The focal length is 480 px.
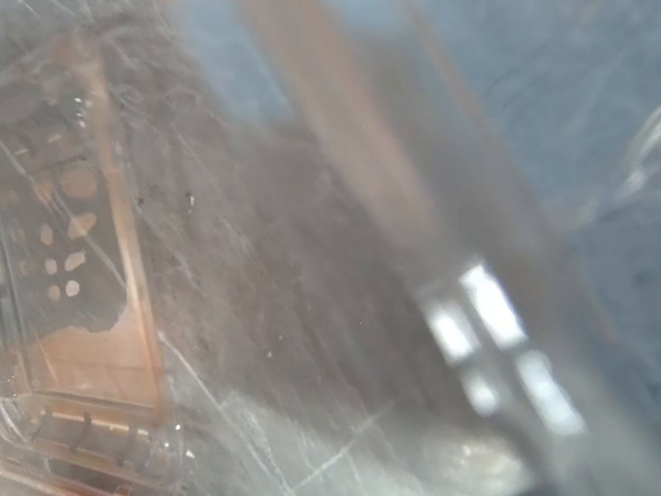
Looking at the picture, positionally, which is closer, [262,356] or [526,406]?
[526,406]

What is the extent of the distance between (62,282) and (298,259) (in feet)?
0.311

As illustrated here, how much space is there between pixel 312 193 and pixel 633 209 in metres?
0.057

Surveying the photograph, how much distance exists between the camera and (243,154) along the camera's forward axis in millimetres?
110

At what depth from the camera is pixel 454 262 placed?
0.090 metres

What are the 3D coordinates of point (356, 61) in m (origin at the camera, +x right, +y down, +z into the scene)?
(0.005, -0.033, 0.094)

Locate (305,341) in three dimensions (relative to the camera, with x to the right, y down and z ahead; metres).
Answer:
(-0.006, 0.020, 0.109)

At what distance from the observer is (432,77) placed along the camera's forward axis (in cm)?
8.7

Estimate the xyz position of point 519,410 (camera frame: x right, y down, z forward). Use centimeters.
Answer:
(3.4, 2.8, 8.7)

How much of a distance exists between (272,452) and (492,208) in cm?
7.8

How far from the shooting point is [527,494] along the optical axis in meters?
0.089

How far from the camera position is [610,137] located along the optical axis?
0.247 feet

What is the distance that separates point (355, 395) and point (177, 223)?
0.200ft

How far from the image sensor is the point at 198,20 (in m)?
0.110

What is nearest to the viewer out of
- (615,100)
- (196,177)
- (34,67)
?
(615,100)

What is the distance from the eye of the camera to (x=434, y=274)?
0.300ft

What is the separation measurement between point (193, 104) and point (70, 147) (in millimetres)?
51

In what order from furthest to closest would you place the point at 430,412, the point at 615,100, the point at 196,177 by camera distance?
the point at 196,177
the point at 430,412
the point at 615,100

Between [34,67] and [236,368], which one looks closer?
[236,368]

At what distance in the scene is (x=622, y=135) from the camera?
7.5cm

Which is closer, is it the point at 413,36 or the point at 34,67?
the point at 413,36

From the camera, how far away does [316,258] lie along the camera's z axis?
0.104m

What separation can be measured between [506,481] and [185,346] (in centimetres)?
8.5
